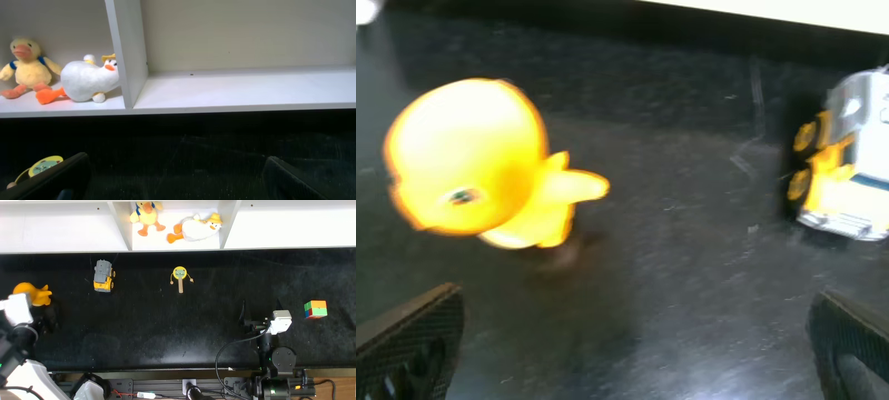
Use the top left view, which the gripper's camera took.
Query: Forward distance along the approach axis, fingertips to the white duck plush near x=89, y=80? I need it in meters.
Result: 0.23 m
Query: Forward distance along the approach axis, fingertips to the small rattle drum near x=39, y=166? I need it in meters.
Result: 0.14 m
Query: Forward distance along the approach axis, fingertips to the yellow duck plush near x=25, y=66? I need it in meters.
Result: 0.29 m
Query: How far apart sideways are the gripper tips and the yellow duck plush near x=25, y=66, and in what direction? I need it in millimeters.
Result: Left by 326 mm
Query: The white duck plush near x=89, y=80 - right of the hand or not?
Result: No
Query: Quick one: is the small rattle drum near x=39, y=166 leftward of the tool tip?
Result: Yes
